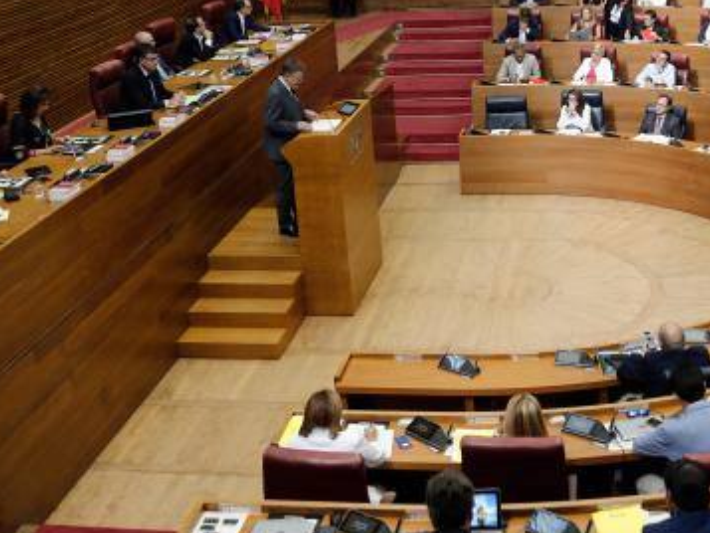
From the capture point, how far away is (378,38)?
43.2 ft

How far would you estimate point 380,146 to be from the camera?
426 inches

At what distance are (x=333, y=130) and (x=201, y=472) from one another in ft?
8.87

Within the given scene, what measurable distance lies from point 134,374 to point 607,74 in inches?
233

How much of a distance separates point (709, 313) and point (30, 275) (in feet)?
14.4

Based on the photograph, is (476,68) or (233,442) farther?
(476,68)

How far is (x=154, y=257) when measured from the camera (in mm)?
7283

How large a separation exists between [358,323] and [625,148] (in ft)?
11.1

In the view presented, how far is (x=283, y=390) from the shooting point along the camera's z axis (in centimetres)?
710

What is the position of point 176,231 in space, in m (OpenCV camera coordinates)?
(-1.17, -0.24, 7.60)

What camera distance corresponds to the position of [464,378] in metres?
5.53

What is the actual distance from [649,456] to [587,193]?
19.8 ft

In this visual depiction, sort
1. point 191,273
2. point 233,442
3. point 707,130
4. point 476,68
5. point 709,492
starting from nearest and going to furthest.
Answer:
point 709,492
point 233,442
point 191,273
point 707,130
point 476,68

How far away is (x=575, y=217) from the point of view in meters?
9.69

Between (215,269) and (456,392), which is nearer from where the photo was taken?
(456,392)

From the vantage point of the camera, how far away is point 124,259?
689 cm

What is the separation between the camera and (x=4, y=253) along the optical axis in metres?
5.59

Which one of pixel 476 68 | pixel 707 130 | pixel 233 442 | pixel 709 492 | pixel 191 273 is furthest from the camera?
pixel 476 68

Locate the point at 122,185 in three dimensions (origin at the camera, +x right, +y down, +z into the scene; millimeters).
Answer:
(-1356, -481, 6816)

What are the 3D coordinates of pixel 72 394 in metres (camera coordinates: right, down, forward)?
(-1.49, 0.68, 6.27)

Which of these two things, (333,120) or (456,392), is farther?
(333,120)

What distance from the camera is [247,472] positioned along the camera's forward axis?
619 centimetres

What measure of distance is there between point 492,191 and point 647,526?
7074 millimetres
